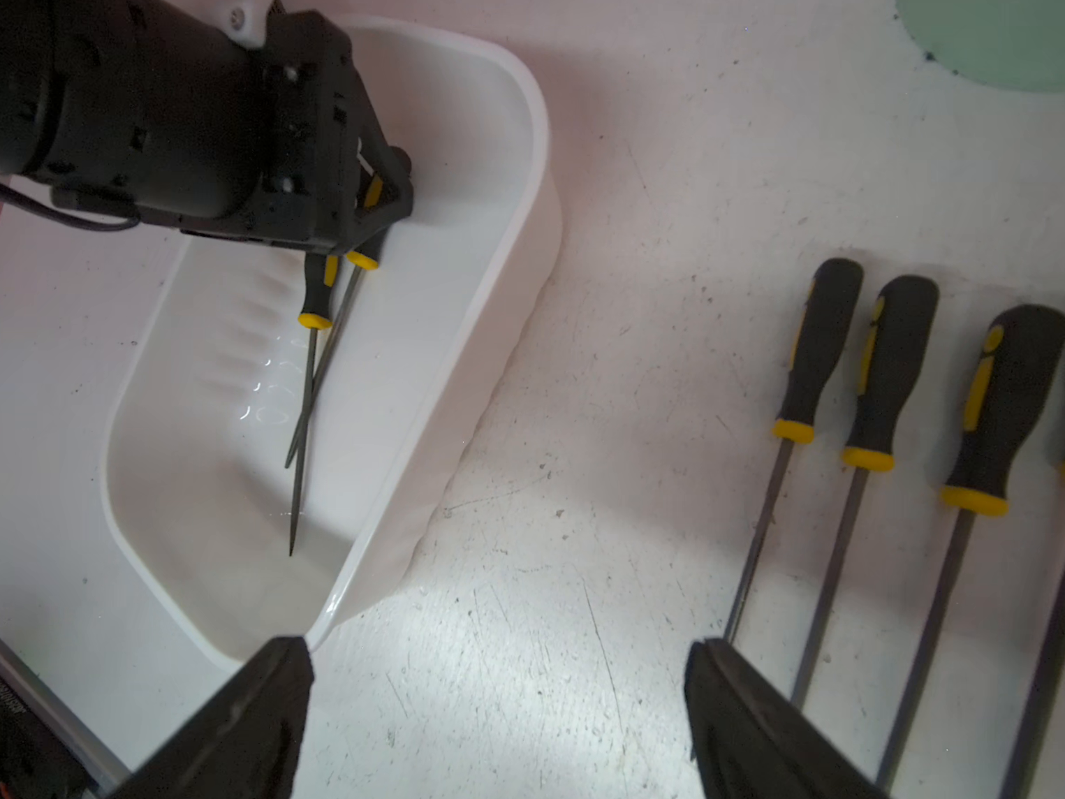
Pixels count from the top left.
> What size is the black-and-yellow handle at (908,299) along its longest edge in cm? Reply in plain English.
Judging from the image, the black-and-yellow handle at (908,299) is about 6.3 centimeters long.
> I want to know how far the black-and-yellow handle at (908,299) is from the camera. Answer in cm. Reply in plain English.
The black-and-yellow handle at (908,299) is at a depth of 15.7 centimeters.
